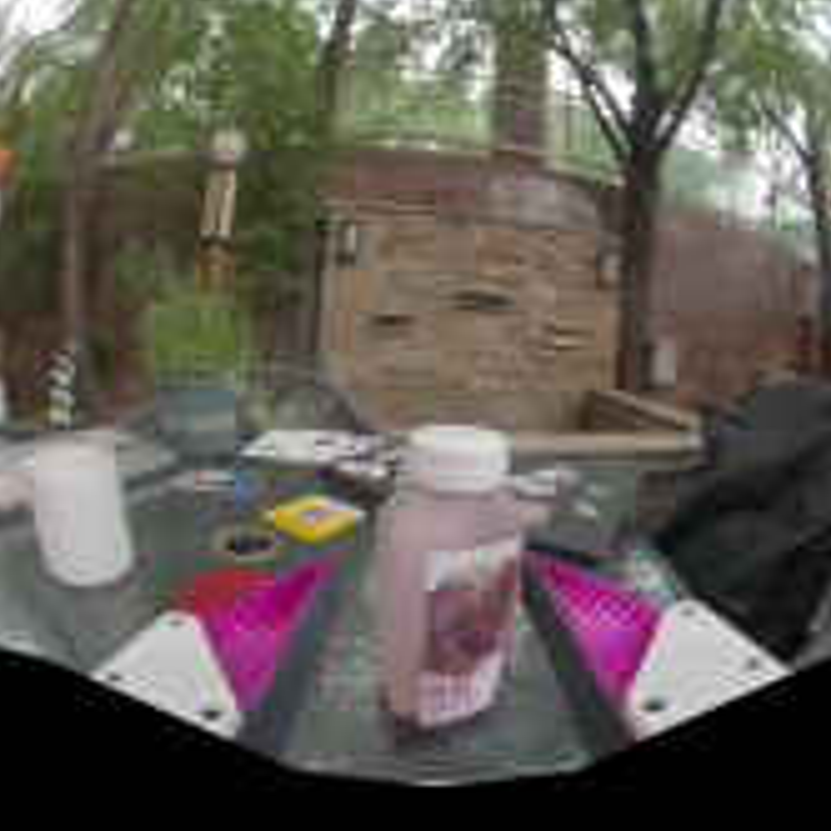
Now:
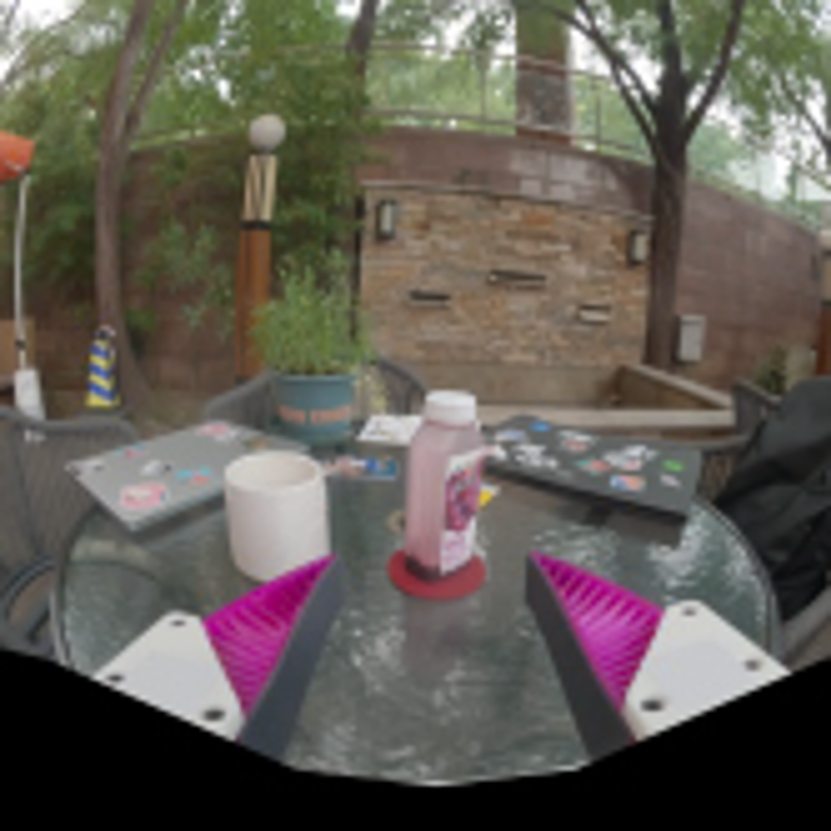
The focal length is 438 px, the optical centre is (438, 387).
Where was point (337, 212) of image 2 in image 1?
[297, 232]
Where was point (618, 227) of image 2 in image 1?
[587, 248]
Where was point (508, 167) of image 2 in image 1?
[475, 188]
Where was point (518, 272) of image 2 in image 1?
[483, 295]
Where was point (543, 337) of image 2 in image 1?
[508, 362]
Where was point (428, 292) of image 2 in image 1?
[390, 316]
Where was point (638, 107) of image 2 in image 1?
[610, 126]
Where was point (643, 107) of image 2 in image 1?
[615, 126]
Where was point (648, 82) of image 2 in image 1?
[621, 101]
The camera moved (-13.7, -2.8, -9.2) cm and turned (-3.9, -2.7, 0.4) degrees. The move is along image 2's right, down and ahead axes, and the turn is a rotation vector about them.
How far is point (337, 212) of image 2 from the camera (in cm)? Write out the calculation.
In image 1: (297, 232)
Lens distortion: too large to triangulate
Estimated depth ≈ 267.3 cm
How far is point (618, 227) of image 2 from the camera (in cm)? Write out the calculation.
In image 1: (587, 248)
Lens distortion: too large to triangulate
Estimated depth ≈ 331.3 cm
